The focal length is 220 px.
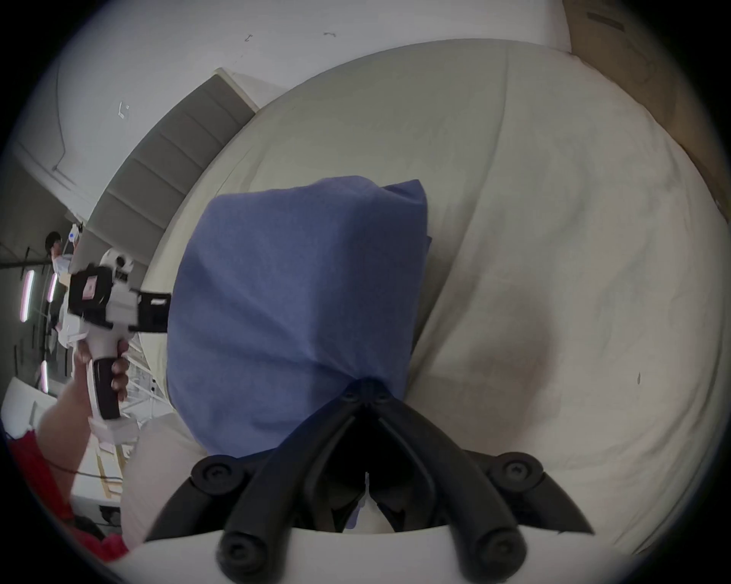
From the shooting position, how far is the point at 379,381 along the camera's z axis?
0.098 metres

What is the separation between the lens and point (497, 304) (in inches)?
3.72

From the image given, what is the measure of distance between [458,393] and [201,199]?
0.636m

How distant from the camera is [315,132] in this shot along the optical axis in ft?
0.820

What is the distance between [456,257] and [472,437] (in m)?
0.093

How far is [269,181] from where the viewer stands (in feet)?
0.789

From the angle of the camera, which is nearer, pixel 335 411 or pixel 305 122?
pixel 335 411

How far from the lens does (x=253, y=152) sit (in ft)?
1.141

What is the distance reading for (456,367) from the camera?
3.66 inches

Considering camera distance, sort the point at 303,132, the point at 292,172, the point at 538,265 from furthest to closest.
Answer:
the point at 303,132
the point at 292,172
the point at 538,265

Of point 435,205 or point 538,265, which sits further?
point 435,205

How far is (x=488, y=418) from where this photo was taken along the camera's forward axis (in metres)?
0.078

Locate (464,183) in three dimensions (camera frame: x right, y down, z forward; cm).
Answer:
(6.7, -7.3, 12.4)

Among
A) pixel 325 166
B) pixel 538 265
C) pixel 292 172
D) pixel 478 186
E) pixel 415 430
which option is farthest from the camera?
pixel 292 172

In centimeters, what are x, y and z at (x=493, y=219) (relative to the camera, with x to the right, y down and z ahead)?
(7.5, -4.3, 10.9)

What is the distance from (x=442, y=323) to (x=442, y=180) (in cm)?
9.9

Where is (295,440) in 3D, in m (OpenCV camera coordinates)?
(-0.023, 0.049, 0.059)

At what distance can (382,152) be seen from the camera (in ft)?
0.553

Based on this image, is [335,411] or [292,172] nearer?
[335,411]

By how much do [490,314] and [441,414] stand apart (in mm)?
53

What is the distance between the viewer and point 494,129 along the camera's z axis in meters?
0.131

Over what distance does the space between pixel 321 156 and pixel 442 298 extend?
20.6 cm

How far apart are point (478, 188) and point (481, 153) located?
41mm
